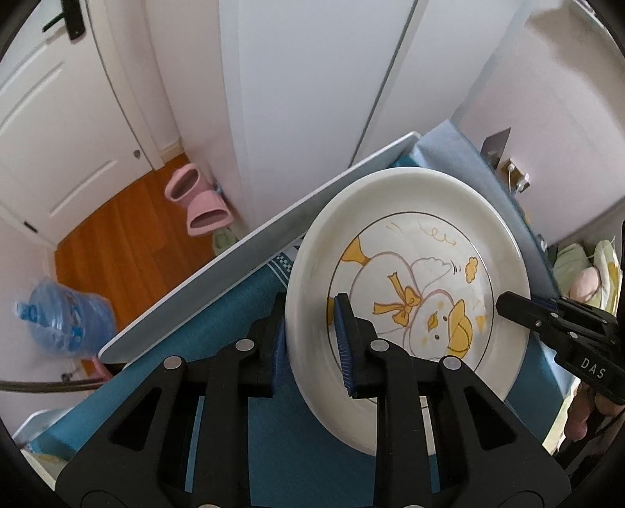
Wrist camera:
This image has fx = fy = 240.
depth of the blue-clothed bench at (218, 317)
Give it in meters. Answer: 0.12
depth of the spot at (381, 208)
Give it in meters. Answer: 0.13
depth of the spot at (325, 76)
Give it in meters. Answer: 0.27
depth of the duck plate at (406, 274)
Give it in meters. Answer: 0.13
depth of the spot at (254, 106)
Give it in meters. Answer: 0.24
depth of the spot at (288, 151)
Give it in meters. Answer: 0.37
